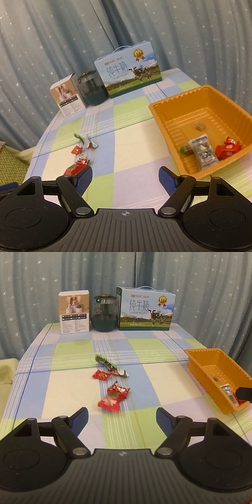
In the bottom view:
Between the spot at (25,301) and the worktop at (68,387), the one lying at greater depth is the spot at (25,301).
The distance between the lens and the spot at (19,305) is 61.4 centimeters.
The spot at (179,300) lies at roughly 81.8 centimeters from the camera.
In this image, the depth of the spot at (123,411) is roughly 33.6 centimeters.
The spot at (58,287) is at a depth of 61.8 centimeters.
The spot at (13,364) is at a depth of 71.9 centimeters.
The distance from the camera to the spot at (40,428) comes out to 8.2 centimeters.
